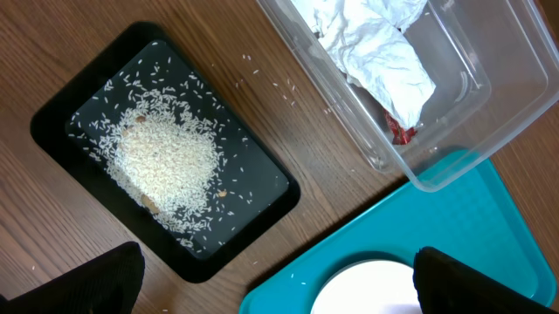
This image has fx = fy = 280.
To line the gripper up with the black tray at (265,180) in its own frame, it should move 2 cm left and 12 cm down.
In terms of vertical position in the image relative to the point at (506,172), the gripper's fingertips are further down.
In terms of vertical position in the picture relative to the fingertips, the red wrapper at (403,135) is further up.
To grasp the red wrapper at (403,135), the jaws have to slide right.
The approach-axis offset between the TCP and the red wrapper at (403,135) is 24 cm.
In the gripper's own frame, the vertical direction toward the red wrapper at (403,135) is down.
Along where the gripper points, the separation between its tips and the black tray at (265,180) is 25 cm.
